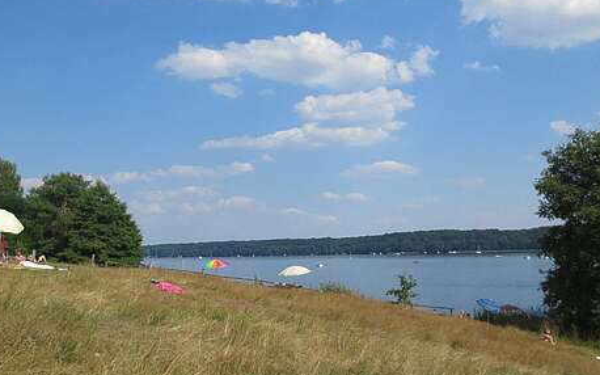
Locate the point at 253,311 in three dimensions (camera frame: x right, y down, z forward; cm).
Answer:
(-94, 250, 1295)

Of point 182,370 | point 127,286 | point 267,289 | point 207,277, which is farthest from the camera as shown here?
point 207,277

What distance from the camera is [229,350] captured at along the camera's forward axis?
291 inches

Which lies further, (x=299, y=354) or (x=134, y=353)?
(x=299, y=354)

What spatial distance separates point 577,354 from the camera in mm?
19790

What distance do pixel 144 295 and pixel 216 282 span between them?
10.5 metres

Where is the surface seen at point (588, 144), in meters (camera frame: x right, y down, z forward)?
(14.25, -2.09, 32.49)

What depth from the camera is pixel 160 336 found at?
25.8 ft

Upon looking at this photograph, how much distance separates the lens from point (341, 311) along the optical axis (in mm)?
17485

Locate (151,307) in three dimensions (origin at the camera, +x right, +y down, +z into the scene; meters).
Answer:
(-2.39, 1.92, 10.22)

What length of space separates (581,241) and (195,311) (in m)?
25.0

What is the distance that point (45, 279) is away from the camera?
13.0 meters

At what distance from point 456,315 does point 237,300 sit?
1375 cm

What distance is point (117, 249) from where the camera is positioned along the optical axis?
72185 millimetres

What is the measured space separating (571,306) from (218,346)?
27.9 meters

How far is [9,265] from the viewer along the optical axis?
78.0 feet

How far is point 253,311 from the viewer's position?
42.5ft

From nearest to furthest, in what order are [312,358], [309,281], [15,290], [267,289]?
[312,358]
[15,290]
[267,289]
[309,281]

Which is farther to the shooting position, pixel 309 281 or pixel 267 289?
pixel 309 281

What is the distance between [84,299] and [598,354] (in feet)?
60.8

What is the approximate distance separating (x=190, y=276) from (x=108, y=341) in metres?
19.4

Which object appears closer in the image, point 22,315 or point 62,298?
point 22,315

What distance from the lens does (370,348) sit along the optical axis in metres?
9.87
